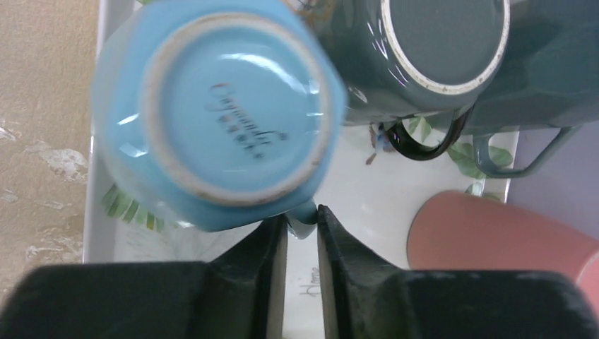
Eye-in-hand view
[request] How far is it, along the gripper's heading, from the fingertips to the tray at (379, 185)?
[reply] 67 millimeters
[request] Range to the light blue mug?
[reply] 91 millimeters
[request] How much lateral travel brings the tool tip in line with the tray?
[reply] 57 millimeters right
